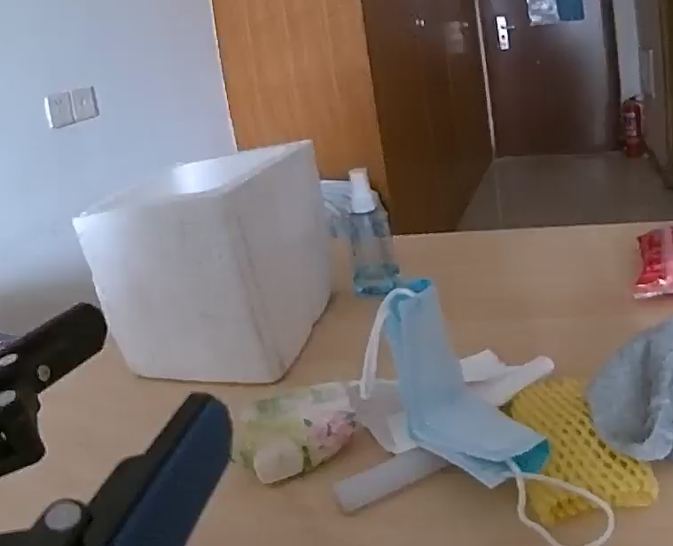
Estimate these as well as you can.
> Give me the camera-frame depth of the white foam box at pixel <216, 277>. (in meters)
0.401 m
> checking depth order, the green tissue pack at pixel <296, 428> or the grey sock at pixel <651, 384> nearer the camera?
the grey sock
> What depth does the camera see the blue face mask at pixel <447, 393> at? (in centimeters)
31.6 cm
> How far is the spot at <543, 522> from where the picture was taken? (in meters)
0.237 m
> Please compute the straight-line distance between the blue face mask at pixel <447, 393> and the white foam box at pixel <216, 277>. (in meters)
0.190 m
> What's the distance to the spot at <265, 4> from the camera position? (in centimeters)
174.8 cm
